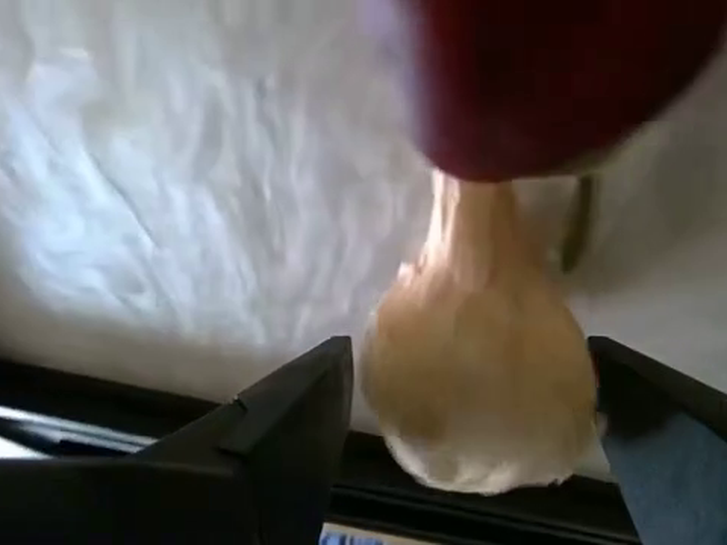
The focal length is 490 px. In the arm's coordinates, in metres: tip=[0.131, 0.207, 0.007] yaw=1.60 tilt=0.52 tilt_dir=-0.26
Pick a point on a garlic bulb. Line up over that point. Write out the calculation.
Garlic bulb: pixel (479, 376)
Going straight down, the gripper lands at: (481, 318)
Gap right in the picture ≈ 0.001 m
Gap up in the picture ≈ 0.028 m (measured in the arm's xy plane; from this camera angle, the point appears below the landing spot)
Picture right, in the arm's axes = (cos(yaw), sin(yaw)) = (cos(1.60), sin(1.60)) = (-0.029, 1.000)
Picture up, in the arm's axes = (-sin(yaw), cos(yaw)) = (-1.000, -0.029)
Move = gap right × picture right + gap up × picture up = 0.001 × (-0.029, 1.000) + 0.028 × (-1.000, -0.029) = (-0.028, 0.000) m
New position = tip + move = (0.131, 0.207) + (-0.028, 0.000) = (0.103, 0.207) m
Distance to move = √((-0.028)² + 0.000²) = 0.028 m
Lined up before moving (within 0.02 m)? 0.028 ≥ 0.02, so no
